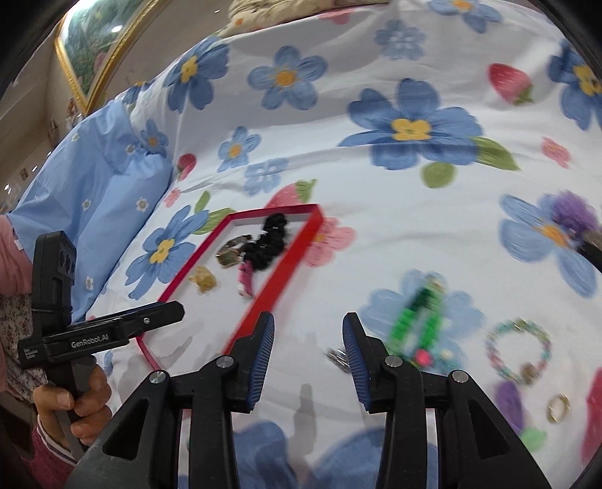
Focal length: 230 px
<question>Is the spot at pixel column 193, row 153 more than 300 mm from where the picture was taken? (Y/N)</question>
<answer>Y</answer>
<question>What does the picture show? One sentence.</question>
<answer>Black grippers, one of them hand-held, are over a floral bedsheet with a red-rimmed tray and scattered jewelry and hair accessories.</answer>
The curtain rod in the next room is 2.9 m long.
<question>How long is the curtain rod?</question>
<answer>2.9 m</answer>
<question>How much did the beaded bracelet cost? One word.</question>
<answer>Unknown</answer>
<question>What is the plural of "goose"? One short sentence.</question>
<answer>The plural of "goose" is "geese".</answer>
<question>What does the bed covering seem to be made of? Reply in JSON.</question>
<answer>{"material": "fabric"}</answer>
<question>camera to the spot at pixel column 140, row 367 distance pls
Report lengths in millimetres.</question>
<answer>228 mm</answer>
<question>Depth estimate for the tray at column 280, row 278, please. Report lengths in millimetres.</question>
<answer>254 mm</answer>
